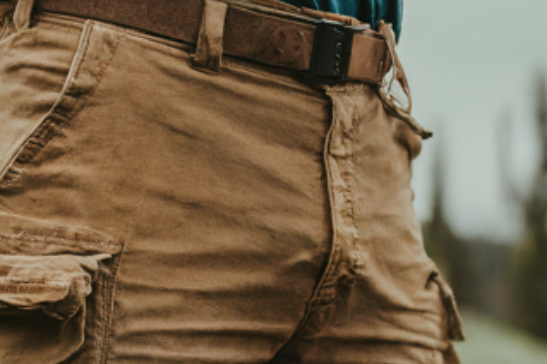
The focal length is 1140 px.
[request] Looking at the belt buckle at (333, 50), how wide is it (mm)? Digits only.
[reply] 33
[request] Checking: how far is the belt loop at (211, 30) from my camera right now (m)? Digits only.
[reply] 0.952
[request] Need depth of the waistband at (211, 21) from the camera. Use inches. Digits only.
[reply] 37.5
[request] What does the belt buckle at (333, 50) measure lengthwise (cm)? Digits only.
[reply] 5.3
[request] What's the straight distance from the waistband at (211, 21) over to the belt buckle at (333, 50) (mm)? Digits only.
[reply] 120
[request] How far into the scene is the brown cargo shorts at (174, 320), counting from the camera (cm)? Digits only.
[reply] 95.7
